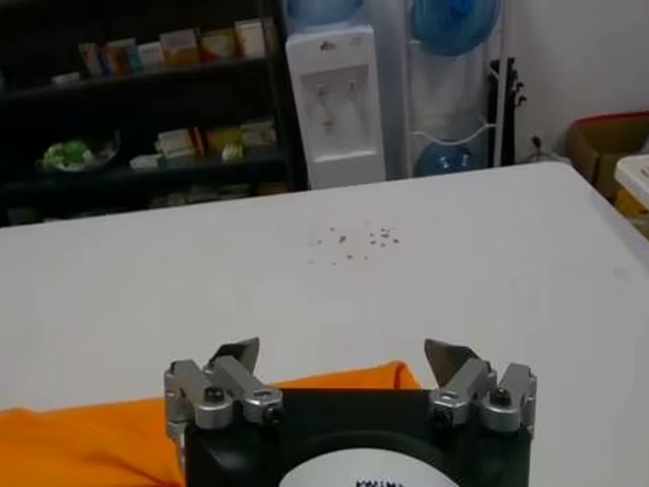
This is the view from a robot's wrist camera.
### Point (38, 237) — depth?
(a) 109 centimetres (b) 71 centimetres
(b) 71 centimetres

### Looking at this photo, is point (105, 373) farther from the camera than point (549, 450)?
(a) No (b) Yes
(b) Yes

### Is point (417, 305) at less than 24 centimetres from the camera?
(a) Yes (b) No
(b) No

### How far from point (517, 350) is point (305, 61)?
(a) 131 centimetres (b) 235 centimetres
(a) 131 centimetres

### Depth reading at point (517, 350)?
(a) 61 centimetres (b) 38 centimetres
(b) 38 centimetres

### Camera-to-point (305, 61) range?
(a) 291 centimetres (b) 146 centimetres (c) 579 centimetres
(b) 146 centimetres

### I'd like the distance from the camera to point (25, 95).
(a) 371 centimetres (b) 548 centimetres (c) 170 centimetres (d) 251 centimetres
(c) 170 centimetres

